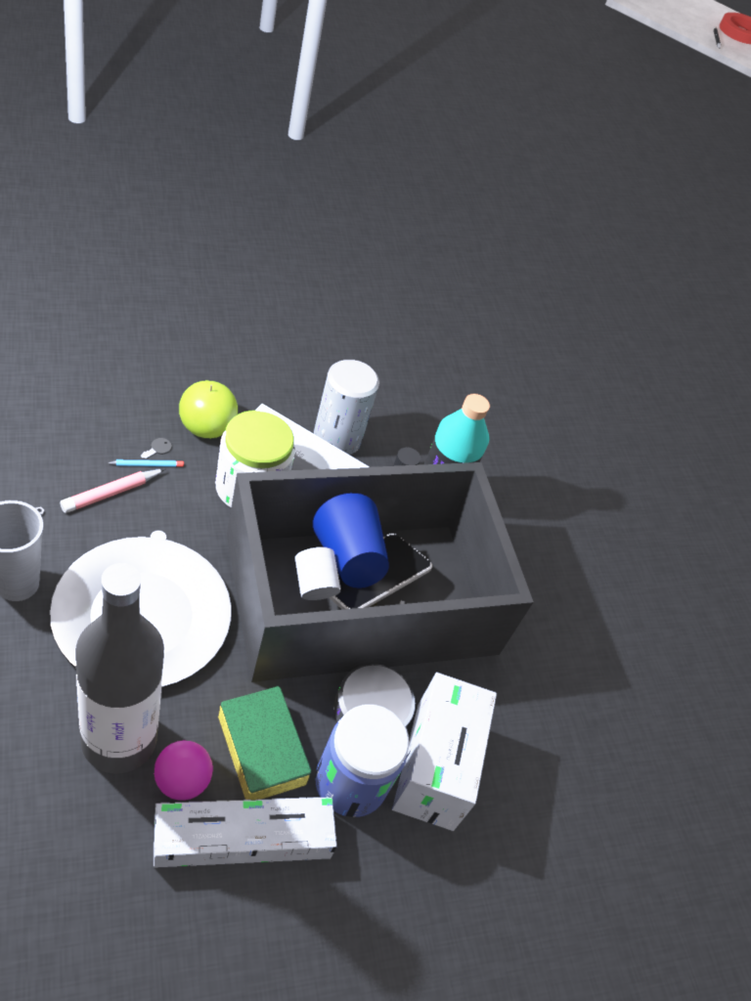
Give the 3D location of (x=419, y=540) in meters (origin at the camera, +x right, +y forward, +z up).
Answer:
(0.057, 1.216, -0.051)

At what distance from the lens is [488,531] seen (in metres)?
1.12

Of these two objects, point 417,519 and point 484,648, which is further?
point 417,519

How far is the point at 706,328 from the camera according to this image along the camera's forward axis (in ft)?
5.37

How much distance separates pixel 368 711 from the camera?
93.2 cm

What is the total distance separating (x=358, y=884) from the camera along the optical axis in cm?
94.0

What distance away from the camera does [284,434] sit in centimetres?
114.2

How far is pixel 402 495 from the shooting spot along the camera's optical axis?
3.796 feet

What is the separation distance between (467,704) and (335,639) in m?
0.15

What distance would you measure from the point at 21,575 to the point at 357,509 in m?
0.37

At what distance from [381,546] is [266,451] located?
181 mm

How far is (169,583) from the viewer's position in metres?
1.10

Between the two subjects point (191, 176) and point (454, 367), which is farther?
point (191, 176)

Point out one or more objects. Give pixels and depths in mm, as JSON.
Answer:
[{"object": "sponge", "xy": [264, 744], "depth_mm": 972}]

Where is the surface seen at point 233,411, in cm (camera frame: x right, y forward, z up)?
(-18.2, 121.9, 11.5)

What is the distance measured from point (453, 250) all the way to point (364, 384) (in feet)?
1.73

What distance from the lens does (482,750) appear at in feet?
3.18

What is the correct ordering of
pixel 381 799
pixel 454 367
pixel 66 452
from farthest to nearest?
1. pixel 454 367
2. pixel 66 452
3. pixel 381 799
